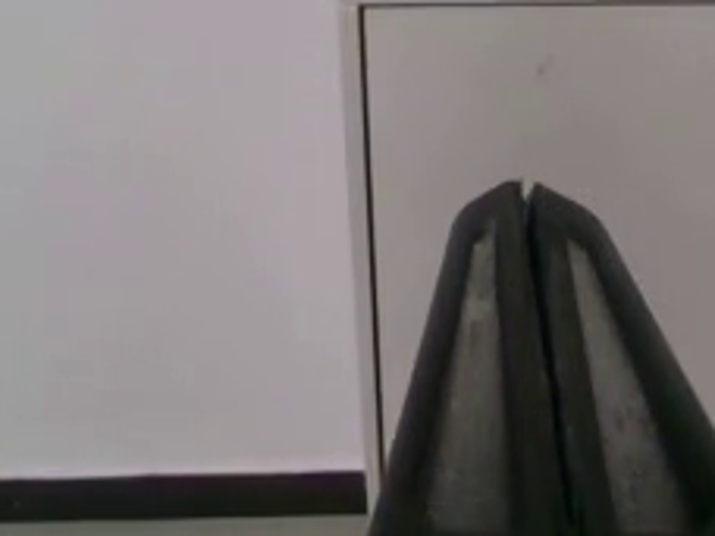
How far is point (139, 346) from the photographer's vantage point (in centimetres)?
97.9

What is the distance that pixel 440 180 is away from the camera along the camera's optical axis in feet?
1.647

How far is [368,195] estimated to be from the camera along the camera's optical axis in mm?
501

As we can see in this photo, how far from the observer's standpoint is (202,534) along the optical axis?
3.641 ft

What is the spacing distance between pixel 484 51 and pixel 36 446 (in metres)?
0.774

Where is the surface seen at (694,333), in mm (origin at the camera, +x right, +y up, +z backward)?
(196, -38, -584)

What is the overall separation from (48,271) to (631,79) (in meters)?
0.604

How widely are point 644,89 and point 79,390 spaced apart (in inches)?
27.79

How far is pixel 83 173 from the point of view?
2.787 ft

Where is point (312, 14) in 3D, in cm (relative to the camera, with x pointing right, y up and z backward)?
(-3.2, 18.3, -74.5)

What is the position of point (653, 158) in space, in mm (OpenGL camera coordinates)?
(148, 55, -501)

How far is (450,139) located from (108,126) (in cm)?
41.1

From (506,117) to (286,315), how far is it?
0.500m

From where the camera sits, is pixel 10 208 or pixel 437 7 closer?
pixel 437 7

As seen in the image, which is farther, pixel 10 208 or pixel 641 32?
pixel 10 208

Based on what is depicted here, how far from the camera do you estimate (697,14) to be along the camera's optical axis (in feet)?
1.477

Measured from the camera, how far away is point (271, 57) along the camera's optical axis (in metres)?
0.776

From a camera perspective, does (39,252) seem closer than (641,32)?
No

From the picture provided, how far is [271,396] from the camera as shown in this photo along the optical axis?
3.350 ft

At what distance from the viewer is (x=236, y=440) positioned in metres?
1.068

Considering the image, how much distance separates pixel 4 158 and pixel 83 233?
0.090 metres
